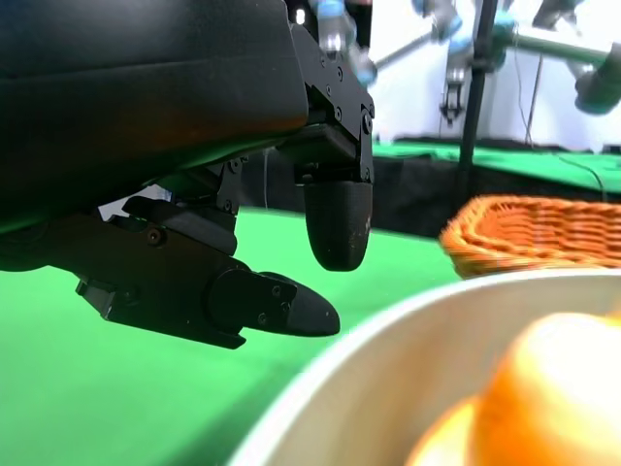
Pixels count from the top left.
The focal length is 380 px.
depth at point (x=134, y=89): 2.6 in
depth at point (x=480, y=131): 57.2 in
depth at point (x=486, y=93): 55.7 in
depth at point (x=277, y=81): 3.7 in
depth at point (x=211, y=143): 3.1 in
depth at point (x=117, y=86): 2.6 in
